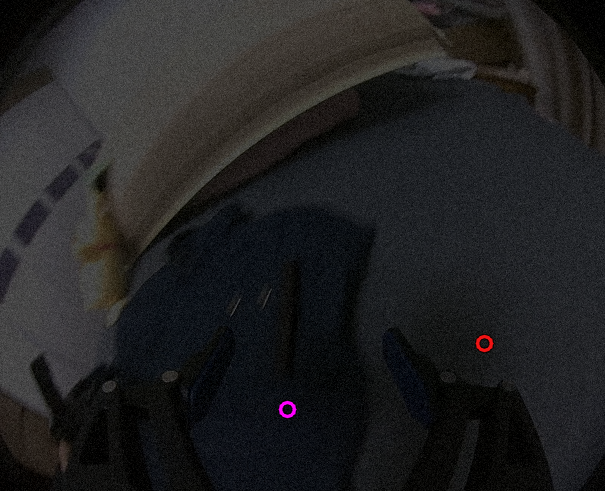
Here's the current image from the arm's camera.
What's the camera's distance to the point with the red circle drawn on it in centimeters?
12.7 centimetres.
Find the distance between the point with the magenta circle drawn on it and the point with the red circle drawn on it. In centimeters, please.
16.2 centimetres.
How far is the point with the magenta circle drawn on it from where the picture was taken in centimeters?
16.4 centimetres.
